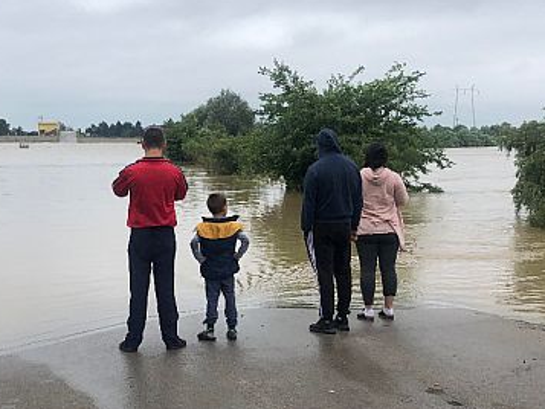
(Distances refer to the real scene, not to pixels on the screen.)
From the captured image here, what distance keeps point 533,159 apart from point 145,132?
17.6 meters

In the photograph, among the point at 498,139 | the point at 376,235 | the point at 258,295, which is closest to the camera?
the point at 376,235

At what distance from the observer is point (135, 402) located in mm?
5666

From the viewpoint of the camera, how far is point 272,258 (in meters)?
15.7

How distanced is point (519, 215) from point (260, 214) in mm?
7955

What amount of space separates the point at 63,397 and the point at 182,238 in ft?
45.8

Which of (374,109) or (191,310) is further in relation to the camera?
(374,109)

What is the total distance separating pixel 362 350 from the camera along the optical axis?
7.15 meters

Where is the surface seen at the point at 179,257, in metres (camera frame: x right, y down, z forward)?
(-1.69, 0.95, 15.31)

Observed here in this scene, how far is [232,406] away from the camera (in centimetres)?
552

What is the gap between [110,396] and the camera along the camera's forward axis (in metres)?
5.83

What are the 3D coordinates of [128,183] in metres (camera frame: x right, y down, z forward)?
(-1.23, -0.18, 7.24)

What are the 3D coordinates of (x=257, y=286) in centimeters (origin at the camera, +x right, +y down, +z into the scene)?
(-22, 118, 1222)

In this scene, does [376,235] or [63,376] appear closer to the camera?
[63,376]

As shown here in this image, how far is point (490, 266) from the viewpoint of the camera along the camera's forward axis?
14.6 metres

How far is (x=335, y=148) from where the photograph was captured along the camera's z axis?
8.15 m

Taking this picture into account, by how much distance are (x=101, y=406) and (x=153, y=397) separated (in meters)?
0.38

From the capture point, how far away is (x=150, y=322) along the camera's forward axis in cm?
882

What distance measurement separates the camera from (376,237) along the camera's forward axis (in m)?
8.54

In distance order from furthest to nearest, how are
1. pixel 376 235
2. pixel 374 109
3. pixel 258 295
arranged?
pixel 374 109, pixel 258 295, pixel 376 235

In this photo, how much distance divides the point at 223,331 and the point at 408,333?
5.65 feet

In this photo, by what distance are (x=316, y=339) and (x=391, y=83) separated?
2439 centimetres
